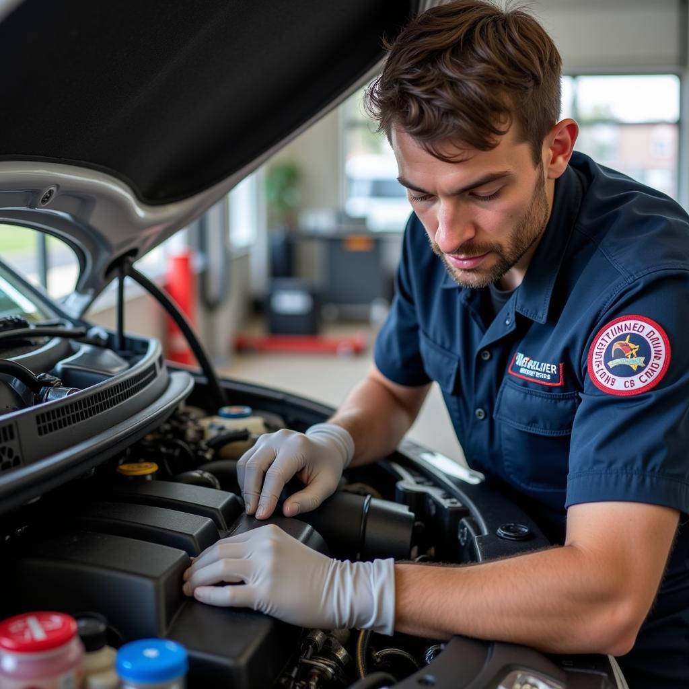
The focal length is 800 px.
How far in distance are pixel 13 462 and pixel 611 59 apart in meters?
8.46

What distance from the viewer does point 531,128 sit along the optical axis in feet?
3.74

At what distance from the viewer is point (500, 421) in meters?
1.34

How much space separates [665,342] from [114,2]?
766mm

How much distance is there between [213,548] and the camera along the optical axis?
93cm

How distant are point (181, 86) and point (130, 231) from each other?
0.38m

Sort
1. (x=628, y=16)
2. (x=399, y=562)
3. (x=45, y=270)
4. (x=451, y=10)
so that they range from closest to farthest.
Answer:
(x=399, y=562) → (x=451, y=10) → (x=45, y=270) → (x=628, y=16)

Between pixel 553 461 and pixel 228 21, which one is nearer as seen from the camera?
pixel 228 21

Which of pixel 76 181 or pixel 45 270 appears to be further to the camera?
pixel 45 270

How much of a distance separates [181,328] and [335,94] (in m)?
0.62

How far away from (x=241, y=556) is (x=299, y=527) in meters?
0.14

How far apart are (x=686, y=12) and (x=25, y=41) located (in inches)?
340

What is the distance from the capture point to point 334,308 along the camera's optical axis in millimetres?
7453

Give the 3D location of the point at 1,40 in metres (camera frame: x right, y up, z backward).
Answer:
(-0.34, 0.30, -0.78)

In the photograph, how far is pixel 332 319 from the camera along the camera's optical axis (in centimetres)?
752

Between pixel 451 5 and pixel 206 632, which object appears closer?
pixel 206 632

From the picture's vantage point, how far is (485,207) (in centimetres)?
115

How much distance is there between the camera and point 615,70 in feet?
27.0

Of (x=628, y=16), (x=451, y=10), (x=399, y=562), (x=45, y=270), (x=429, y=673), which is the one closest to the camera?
(x=429, y=673)

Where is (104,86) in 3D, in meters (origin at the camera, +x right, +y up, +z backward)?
(-0.31, 0.33, -1.02)

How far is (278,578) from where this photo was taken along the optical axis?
0.90m

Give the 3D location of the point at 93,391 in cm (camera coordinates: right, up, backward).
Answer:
(-33, -6, -105)

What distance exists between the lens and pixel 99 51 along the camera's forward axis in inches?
36.4
